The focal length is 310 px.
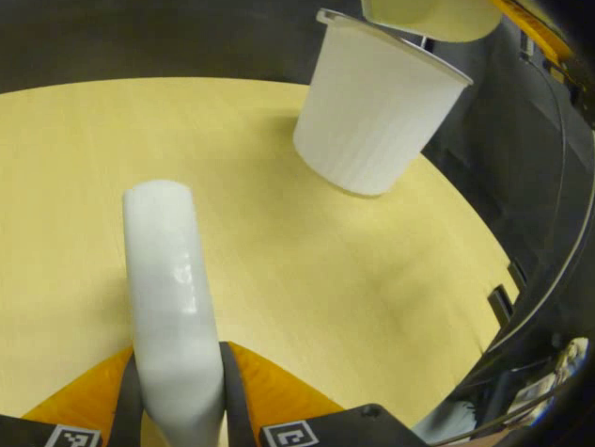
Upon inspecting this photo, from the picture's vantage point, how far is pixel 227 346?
14.1 centimetres

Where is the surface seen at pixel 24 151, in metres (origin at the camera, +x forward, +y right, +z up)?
(0.256, -0.345, 0.113)

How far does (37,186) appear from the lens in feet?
0.778

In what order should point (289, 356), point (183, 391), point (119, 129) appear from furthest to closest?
point (119, 129) → point (289, 356) → point (183, 391)

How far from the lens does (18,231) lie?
7.74 inches

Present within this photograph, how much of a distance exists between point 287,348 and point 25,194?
0.336 metres

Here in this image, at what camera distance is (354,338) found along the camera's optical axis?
296 mm

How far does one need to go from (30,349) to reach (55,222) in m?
0.153

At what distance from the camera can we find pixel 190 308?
0.117 m

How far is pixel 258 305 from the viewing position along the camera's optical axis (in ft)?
0.898

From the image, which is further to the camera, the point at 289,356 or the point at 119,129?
the point at 119,129

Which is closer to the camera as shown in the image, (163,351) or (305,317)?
(163,351)

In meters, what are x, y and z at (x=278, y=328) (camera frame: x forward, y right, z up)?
(0.266, -0.011, -0.111)

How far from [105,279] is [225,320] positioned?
0.117 metres

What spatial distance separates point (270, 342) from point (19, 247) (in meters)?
0.265

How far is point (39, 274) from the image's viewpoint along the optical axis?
0.187 meters

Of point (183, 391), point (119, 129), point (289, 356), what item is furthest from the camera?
point (119, 129)

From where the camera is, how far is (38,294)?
17.7 cm

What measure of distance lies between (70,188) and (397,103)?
0.424 meters

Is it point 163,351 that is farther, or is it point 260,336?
point 260,336

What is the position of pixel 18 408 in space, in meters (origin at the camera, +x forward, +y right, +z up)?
(0.106, -0.183, -0.172)

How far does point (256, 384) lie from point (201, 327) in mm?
38

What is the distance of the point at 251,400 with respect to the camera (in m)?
0.095
